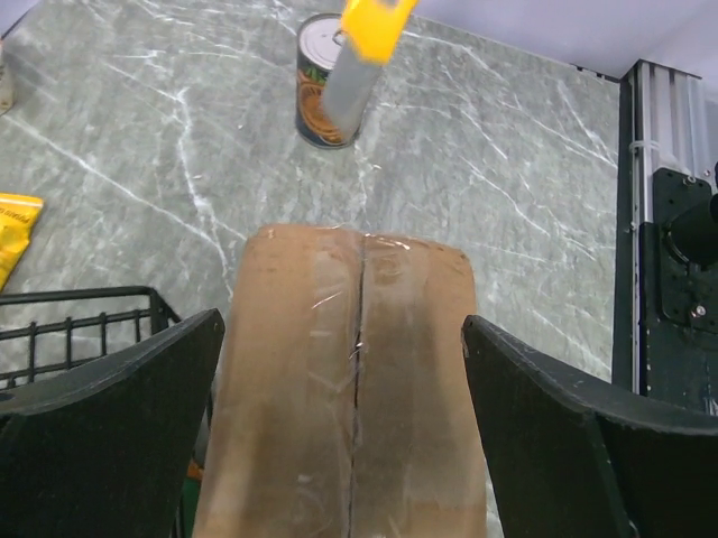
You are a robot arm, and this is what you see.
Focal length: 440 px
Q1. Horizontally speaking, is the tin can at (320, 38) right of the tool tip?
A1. no

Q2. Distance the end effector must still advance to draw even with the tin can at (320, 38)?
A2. About 0.330m.

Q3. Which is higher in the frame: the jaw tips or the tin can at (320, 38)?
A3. The tin can at (320, 38).

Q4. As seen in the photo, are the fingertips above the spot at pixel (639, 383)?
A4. Yes.

